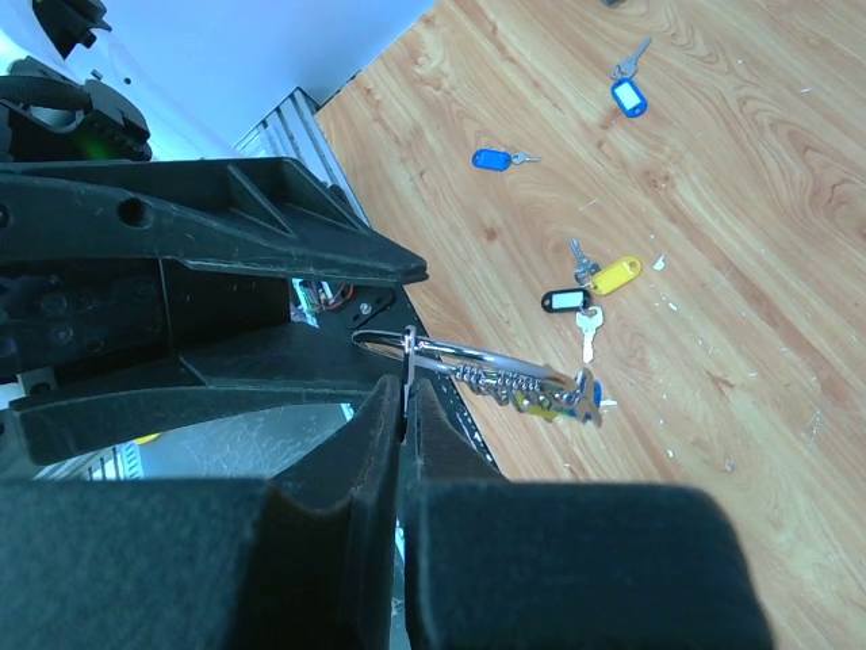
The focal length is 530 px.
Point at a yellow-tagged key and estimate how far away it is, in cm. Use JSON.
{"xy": [627, 267], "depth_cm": 48.5}
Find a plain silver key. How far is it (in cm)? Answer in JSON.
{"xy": [627, 68], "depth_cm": 54.0}
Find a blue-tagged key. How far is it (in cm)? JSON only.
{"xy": [485, 159], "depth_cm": 59.3}
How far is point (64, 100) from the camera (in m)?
0.260
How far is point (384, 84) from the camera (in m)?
0.708
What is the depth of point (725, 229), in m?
0.457
